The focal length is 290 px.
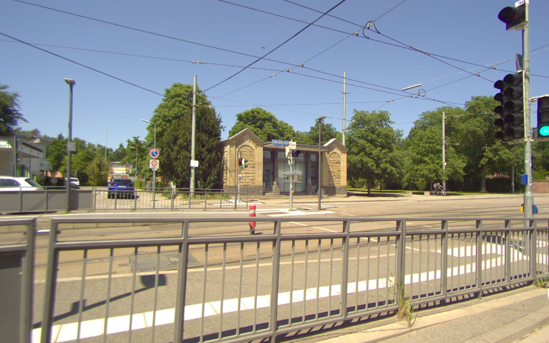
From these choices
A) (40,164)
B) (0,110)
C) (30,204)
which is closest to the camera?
(30,204)

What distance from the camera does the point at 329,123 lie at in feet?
129

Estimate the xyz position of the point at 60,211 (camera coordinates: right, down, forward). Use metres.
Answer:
(-7.62, 1.37, 10.47)

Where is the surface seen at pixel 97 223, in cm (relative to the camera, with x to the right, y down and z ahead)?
(-539, 154, 897)

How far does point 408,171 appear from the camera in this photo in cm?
3861

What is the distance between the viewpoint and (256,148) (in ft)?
77.3

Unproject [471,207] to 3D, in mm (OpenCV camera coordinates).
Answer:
(11426, 1982, 16624)

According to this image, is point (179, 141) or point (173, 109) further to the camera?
point (173, 109)

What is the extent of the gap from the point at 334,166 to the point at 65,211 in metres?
21.6

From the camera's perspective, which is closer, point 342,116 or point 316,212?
point 316,212

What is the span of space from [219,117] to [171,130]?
12.5 feet

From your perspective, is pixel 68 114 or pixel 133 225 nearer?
pixel 133 225

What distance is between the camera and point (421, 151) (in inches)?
1606

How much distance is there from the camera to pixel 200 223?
397 inches

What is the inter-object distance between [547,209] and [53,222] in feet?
72.2

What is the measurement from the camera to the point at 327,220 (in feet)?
34.3

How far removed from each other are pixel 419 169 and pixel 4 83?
4357cm

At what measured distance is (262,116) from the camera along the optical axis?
145 ft

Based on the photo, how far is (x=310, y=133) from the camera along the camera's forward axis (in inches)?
1518

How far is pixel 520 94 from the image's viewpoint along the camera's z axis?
19.7ft

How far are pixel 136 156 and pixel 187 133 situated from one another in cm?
4088

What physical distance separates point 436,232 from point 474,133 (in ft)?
134

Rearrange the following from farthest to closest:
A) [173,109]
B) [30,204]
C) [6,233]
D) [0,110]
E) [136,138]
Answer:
[136,138] → [173,109] → [0,110] → [30,204] → [6,233]
